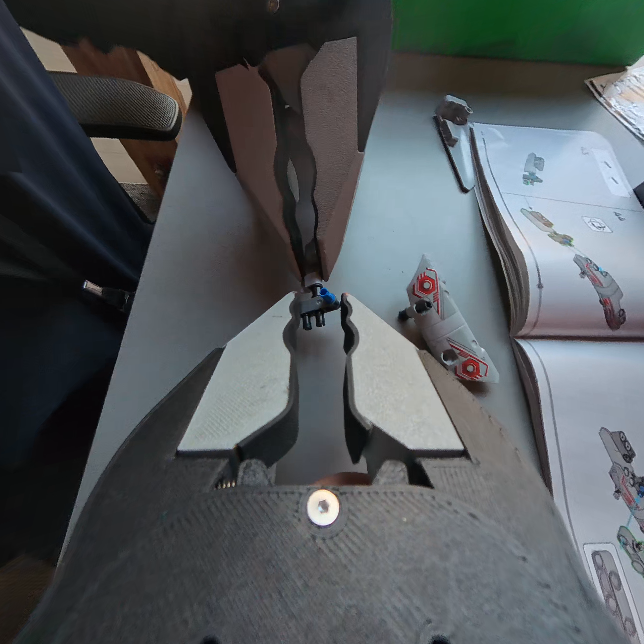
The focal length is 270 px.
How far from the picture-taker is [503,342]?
6.67 inches

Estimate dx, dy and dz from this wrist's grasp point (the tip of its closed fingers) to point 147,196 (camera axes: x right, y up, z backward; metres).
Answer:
(-0.706, 0.496, -0.942)

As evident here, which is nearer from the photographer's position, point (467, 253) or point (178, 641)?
point (178, 641)

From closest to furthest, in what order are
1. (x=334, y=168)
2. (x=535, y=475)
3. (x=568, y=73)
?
(x=535, y=475), (x=334, y=168), (x=568, y=73)

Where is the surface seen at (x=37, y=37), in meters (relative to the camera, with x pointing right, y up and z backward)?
(-1.248, 1.247, -1.184)

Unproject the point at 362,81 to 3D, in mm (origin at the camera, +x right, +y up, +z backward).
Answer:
(17, 102, -114)

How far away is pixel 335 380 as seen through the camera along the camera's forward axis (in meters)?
0.16

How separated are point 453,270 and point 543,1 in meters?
0.26

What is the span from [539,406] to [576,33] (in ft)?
1.15

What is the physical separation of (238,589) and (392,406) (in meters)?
0.05

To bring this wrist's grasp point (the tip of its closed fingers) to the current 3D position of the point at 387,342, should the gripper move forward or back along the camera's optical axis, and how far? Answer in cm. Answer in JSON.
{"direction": "back", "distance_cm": 5.4}

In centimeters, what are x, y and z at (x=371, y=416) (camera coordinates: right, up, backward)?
(1.3, -2.5, -7.2)

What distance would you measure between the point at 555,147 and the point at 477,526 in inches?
12.19

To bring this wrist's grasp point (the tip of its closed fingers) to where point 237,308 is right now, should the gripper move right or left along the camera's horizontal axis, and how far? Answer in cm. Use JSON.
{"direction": "left", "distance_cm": 5.2}

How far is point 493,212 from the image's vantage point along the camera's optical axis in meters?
0.19

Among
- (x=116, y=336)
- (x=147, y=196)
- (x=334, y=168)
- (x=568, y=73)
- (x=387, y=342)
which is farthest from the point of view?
(x=147, y=196)

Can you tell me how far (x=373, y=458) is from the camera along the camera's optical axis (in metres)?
0.07

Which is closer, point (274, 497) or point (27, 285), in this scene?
point (274, 497)

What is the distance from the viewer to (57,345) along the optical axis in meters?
0.19

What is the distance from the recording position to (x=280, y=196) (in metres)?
0.14

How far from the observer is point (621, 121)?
24.9cm

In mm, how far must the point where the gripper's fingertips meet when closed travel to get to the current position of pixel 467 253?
116

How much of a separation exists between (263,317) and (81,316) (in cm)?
18.5

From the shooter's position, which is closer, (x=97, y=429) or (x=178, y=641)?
(x=178, y=641)

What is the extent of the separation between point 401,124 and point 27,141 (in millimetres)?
268

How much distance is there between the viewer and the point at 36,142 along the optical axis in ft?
0.57

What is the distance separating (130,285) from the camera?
24.7 cm
